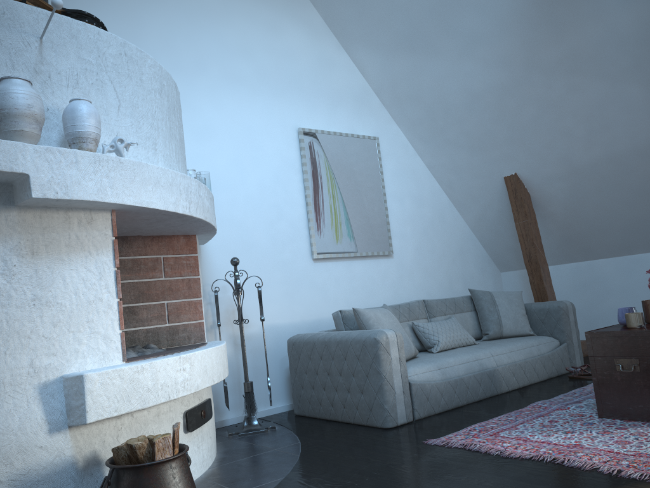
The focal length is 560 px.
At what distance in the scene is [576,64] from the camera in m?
4.44

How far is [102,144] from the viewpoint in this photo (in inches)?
103

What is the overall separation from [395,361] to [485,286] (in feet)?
10.1

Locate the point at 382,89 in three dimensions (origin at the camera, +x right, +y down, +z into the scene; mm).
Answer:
(578, -1556, 5668)

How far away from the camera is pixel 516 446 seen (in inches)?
112

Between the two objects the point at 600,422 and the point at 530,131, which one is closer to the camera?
the point at 600,422

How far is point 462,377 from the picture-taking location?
13.1ft

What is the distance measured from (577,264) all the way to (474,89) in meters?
2.17

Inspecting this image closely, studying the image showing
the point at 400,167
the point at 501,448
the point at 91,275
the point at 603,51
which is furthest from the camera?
the point at 400,167

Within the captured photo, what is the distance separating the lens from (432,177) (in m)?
6.09

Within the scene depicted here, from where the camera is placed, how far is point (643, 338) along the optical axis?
301 cm

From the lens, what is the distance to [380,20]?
16.8 feet

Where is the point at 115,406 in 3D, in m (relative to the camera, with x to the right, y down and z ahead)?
(-0.88, 0.69, 2.37)

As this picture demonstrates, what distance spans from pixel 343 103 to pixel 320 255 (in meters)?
1.56

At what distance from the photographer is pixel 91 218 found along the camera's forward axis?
256 cm

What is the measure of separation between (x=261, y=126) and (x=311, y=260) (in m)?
1.25

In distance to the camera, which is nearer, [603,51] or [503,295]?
[603,51]

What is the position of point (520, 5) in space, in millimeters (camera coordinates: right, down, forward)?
(1515, -1850, 4369)

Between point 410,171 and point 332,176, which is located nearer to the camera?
point 332,176

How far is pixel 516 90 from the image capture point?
192 inches

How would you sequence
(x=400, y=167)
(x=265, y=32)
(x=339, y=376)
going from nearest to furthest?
(x=339, y=376), (x=265, y=32), (x=400, y=167)

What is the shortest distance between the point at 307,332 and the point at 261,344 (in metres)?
0.46

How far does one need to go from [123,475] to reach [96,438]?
0.36 m
